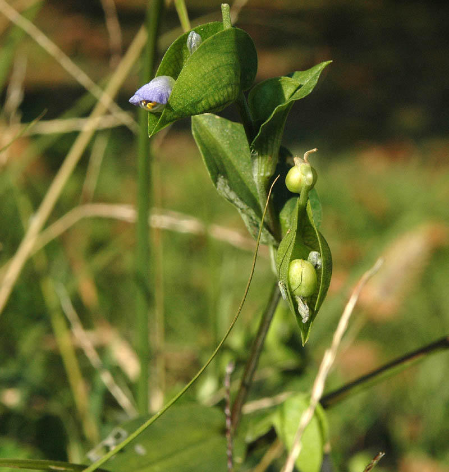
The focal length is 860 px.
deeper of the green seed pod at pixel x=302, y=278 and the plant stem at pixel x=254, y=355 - The plant stem
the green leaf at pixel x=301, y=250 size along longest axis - 1 inch
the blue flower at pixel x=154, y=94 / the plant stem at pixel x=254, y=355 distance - 2 inches
